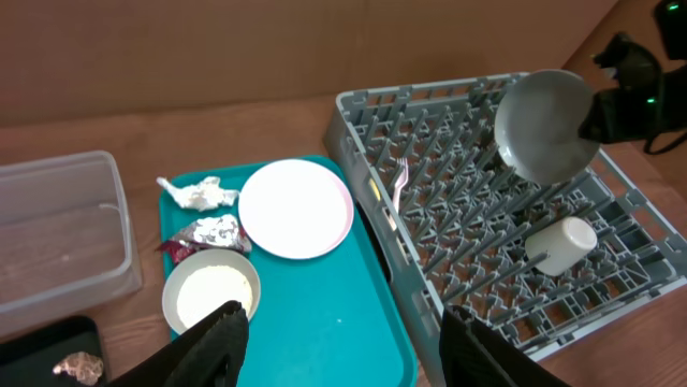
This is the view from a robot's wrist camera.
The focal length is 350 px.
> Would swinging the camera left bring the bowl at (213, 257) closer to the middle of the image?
Yes
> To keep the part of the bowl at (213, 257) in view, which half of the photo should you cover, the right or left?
Right
